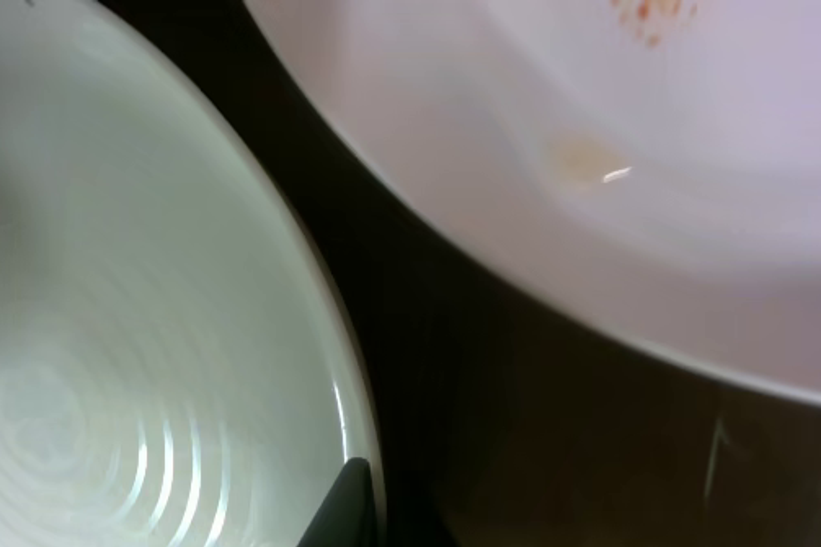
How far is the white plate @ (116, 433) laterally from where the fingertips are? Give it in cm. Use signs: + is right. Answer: -6.4
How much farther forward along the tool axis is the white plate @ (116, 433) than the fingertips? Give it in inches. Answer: 1.2
